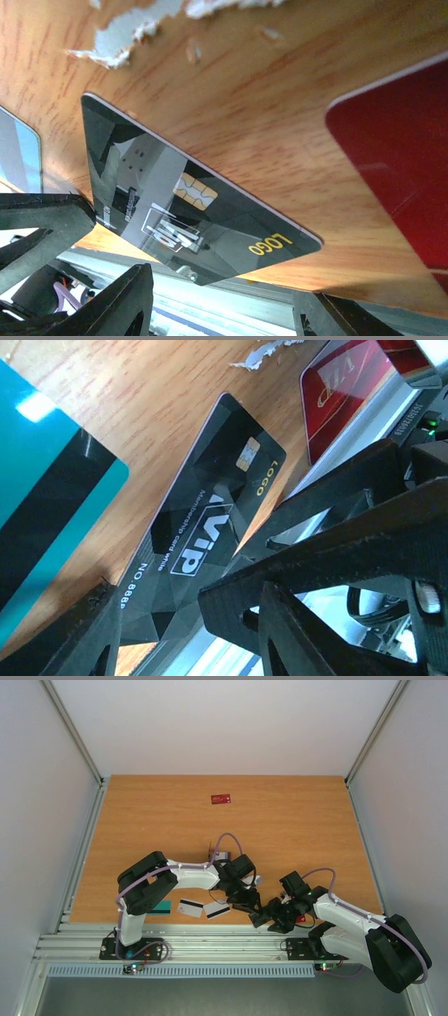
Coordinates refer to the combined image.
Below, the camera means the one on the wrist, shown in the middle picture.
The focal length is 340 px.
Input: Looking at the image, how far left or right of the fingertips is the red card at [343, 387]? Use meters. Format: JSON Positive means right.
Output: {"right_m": 0.067}
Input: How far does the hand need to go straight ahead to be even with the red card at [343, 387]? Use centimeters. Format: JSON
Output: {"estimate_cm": 8.4}
